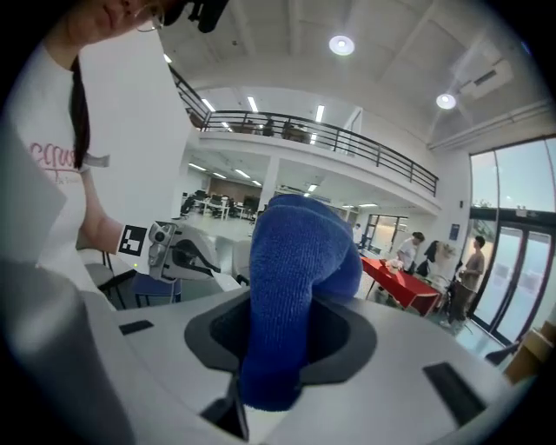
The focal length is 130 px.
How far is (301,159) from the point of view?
297.5 centimetres

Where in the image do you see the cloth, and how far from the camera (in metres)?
(294,287), 0.082 metres

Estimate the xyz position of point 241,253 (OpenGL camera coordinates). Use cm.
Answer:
(-34.5, -26.7, -111.5)

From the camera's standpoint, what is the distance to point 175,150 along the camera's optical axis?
51.23 inches

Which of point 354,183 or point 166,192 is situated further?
point 354,183

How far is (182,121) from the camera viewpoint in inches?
46.83

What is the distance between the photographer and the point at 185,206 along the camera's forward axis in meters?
4.986

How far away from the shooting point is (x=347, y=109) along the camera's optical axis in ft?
12.448

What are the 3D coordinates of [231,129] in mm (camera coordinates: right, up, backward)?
(-1529, 2904, -3405)

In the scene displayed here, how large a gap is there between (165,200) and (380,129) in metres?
5.451

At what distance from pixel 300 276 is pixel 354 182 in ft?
13.028

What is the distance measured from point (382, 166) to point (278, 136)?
312.9 centimetres

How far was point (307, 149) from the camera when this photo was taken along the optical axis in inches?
112.42

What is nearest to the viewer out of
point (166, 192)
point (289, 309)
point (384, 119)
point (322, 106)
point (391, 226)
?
point (289, 309)

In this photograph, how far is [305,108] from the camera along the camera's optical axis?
451.9 centimetres

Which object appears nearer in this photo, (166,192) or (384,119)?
(166,192)

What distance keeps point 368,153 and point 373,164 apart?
0.343 m

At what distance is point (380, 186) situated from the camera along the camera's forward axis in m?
2.847
